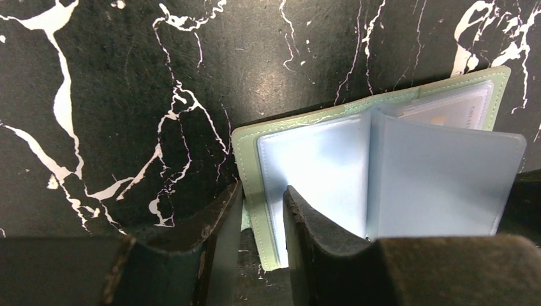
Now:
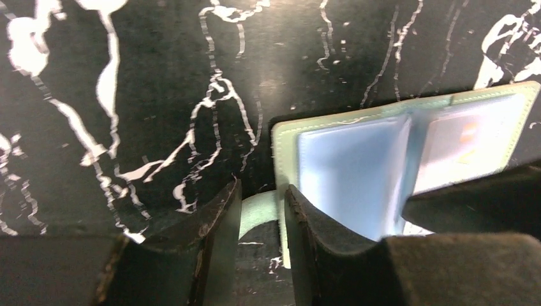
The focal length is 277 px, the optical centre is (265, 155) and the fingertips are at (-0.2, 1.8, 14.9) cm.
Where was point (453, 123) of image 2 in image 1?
[420, 117]
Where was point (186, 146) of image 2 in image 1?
[155, 161]
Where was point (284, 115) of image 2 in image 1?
[251, 121]
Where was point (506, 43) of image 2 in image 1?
[478, 29]
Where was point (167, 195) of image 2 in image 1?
[142, 211]
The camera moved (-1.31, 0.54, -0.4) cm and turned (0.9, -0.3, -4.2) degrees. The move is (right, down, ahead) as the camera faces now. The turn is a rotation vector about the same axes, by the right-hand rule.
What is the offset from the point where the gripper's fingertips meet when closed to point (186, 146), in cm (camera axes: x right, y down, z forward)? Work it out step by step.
Match in image 1: (155, 161)
Lens distortion: small
Corrected for the turn = (155, 161) rotated by (-0.9, 0.3, 4.2) degrees = (156, 157)
Parallax in x = 156 - 186 = -30 px
Pixels from centre = 156 - 265 = -109 px
Depth = (focal length * move right - pixels from centre * move ahead) / parallax = (277 * (-1.31) - (-109) * (-0.4)) / (-30) = (-362.87 - 43.6) / (-30) = -406.47 / (-30) = 13.5 cm
Right of the camera = (x - centre x) * depth / focal length = (186 - 265) * 13.5 / 277 = -3.9 cm
Down from the camera = (y - centre y) * depth / focal length = (146 - 155) * 13.5 / 277 = -0.4 cm
From the fingertips = (right, down, depth) - fingertips = (-3.9, -0.4, 13.5) - (-0.2, 1.8, 14.9) = (-3.7, -2.2, -1.4) cm
Between the fingers? no
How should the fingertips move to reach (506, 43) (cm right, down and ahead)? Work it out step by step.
Match in image 1: (478, 29)
Lens distortion: small
Corrected for the turn = (478, 29) rotated by (-0.9, 0.3, 4.2) degrees = (487, 50)
Parallax in x = 487 - 506 = -19 px
Pixels from centre = 487 - 265 = 222 px
Depth = (focal length * move right - pixels from centre * move ahead) / parallax = (277 * (-1.31) - 222 * (-0.4)) / (-19) = (-362.87 - (-88.8)) / (-19) = -274.07 / (-19) = 14.4 cm
Right of the camera ~ 12.7 cm
Down from the camera ~ -6.0 cm
From the fingertips = (right, down, depth) - fingertips = (12.7, -6.0, 14.4) - (-0.2, 1.8, 14.9) = (12.9, -7.8, -0.5) cm
Between the fingers? no
